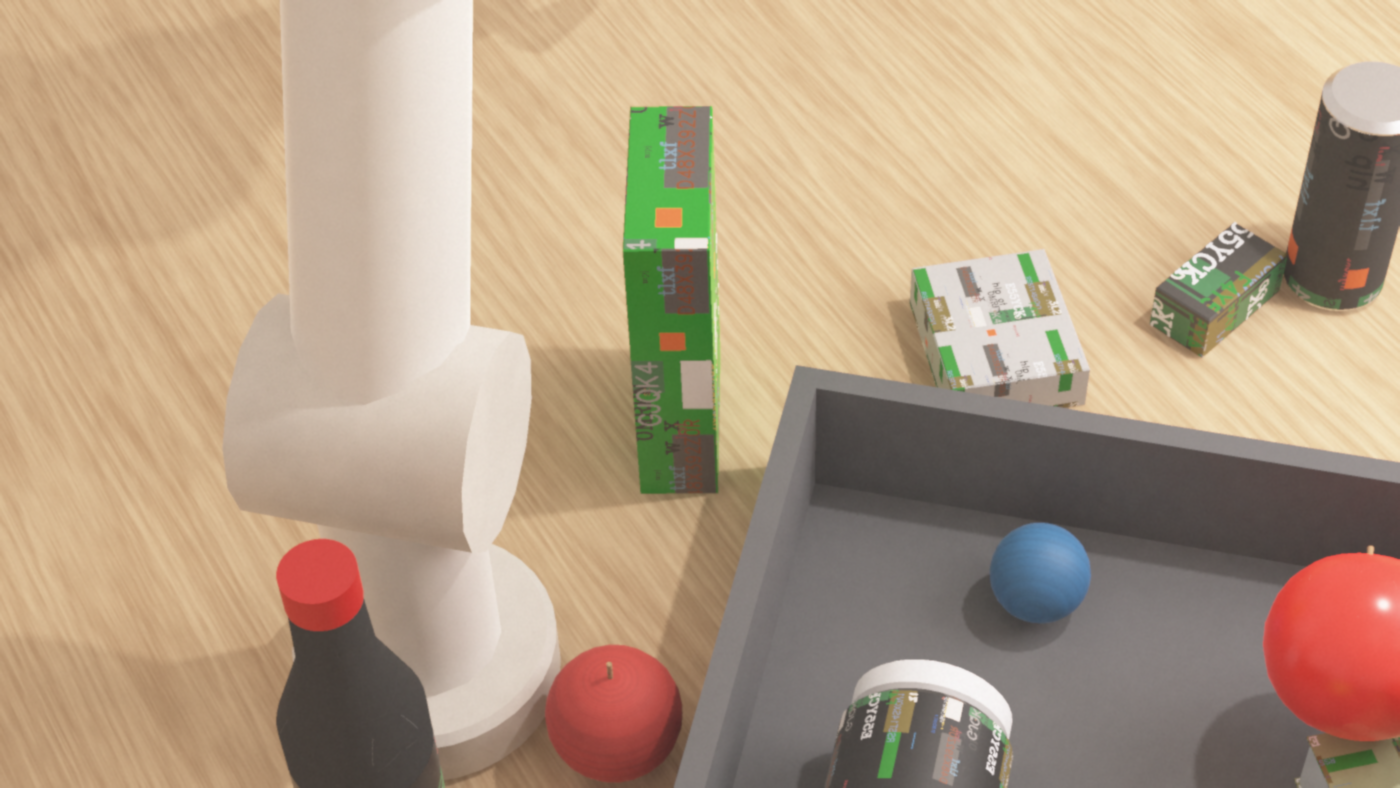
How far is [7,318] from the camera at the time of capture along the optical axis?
1286 millimetres

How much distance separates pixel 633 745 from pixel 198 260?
1.399 ft

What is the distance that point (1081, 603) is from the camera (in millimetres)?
1139

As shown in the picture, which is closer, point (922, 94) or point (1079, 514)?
point (1079, 514)

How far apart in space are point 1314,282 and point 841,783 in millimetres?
422

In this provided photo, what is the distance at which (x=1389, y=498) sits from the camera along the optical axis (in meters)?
1.10

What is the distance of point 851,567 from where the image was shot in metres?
1.16

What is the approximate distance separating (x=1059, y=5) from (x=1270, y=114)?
0.489 ft

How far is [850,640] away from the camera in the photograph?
112.9 cm

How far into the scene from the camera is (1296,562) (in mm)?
1149

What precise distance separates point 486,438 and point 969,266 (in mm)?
380

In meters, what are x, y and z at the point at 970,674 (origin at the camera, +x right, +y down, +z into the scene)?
(0.117, 0.121, 1.030)

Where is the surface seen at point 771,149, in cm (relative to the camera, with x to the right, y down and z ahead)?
(4.1, -13.9, 135.7)

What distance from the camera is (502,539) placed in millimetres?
1178

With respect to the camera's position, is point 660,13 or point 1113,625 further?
point 660,13

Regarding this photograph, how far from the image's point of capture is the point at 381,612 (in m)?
1.03

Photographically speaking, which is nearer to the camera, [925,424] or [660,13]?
[925,424]
